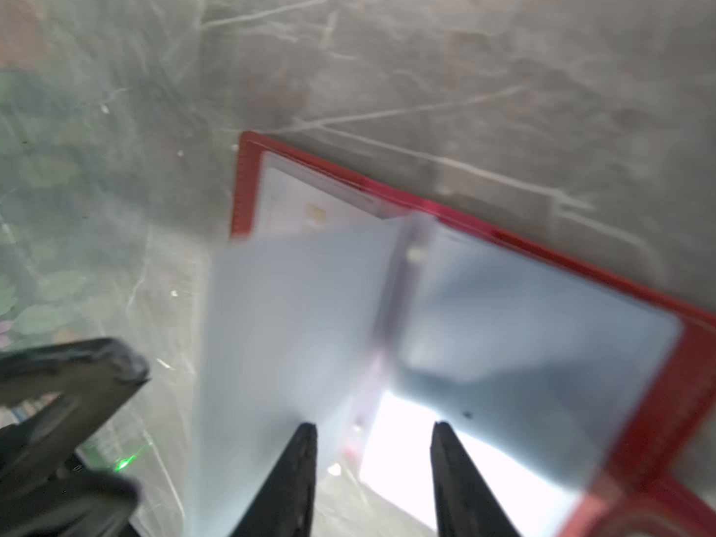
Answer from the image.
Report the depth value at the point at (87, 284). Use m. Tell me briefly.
The point at (87, 284) lies at roughly 0.247 meters from the camera.
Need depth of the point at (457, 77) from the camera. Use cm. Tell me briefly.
The range from the camera to the point at (457, 77) is 9.0 centimeters.
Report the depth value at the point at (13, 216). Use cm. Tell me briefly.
From the viewpoint of this photo, the point at (13, 216) is 30.3 centimeters away.
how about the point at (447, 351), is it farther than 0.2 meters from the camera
No.
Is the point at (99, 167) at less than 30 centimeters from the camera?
Yes.
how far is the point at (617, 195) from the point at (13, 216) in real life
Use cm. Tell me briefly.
From the point at (13, 216) to the point at (617, 195) it is 43.9 centimeters.
